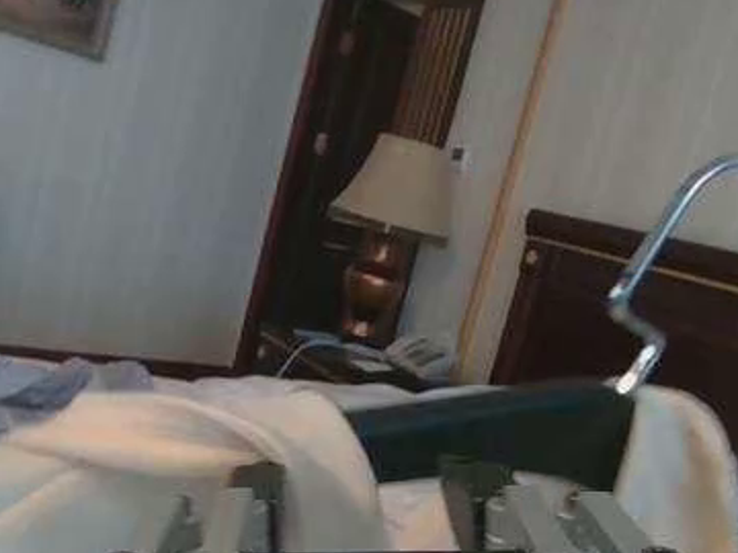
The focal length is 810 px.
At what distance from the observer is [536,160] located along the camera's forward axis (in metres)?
2.598

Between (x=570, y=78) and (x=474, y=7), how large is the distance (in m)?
0.569

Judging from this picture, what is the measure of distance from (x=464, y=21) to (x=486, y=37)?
13.9 centimetres

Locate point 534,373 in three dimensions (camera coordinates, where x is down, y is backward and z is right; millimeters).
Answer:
(290, -2422, 485)

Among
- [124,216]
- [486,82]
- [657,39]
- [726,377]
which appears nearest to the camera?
[726,377]

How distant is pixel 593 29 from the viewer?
2.507 meters

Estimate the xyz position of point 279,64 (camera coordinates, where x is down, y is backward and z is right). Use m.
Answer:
(-0.978, -3.751, -0.415)

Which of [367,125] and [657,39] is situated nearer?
[657,39]

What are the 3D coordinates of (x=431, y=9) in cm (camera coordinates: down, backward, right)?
(-100.9, -310.2, 23.2)

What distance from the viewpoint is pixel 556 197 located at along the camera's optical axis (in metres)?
2.513

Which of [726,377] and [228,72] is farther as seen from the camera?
[228,72]

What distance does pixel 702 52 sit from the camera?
86.87 inches

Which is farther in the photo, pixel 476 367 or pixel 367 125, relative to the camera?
pixel 367 125

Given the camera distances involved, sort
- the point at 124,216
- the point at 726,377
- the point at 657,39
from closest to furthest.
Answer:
the point at 726,377, the point at 657,39, the point at 124,216

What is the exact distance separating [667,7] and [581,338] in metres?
0.954

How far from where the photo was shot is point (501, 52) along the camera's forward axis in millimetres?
2808

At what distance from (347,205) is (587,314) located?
867mm

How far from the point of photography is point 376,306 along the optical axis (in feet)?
9.076

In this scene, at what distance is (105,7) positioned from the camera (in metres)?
3.244

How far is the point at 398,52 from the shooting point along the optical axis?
3.792m

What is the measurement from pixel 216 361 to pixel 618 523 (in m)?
3.823

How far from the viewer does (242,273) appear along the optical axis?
3855mm

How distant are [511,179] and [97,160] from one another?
175.8 cm
